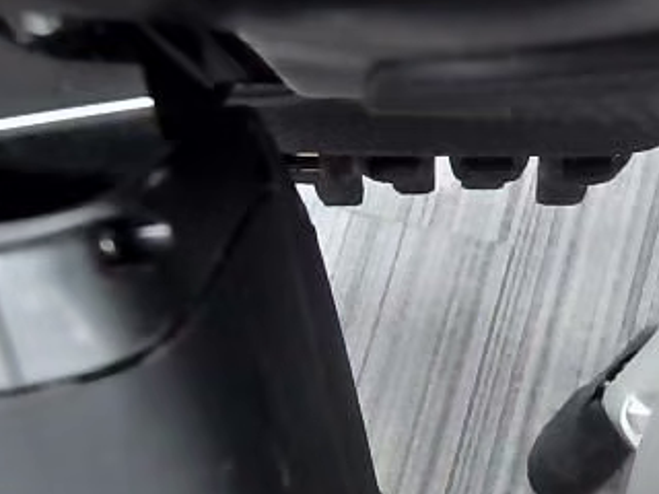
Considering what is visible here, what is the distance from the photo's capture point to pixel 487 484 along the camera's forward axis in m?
0.559

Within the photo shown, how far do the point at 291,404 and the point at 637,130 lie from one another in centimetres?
5.3

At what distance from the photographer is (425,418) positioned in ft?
1.965

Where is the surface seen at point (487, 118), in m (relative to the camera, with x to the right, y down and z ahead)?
(0.018, -0.015, 0.073)

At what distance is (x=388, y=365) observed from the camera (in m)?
0.630

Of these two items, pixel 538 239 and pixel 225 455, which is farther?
pixel 538 239

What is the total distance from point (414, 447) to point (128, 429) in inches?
23.24

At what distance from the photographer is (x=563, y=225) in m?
0.588

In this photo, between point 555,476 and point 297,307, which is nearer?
point 297,307

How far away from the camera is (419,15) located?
0.047 m

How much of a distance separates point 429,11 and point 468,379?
57.9 centimetres

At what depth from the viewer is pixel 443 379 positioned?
60.1cm

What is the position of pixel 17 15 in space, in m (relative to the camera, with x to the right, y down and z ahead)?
(-0.024, -0.018, 0.053)

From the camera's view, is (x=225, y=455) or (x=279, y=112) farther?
(x=279, y=112)

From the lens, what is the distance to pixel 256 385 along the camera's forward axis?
54 mm

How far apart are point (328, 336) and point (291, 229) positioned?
0.014 metres

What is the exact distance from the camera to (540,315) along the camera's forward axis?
57.6cm

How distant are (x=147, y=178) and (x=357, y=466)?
43 millimetres

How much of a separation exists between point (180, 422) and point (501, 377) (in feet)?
1.873

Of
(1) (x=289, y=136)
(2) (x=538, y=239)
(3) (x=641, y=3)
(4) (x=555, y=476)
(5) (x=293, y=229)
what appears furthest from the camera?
(2) (x=538, y=239)

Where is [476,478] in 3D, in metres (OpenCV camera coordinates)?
(0.140, 0.222, 0.564)

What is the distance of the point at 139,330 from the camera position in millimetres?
46

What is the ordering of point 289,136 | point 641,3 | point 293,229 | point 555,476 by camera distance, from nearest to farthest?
point 641,3 → point 293,229 → point 289,136 → point 555,476
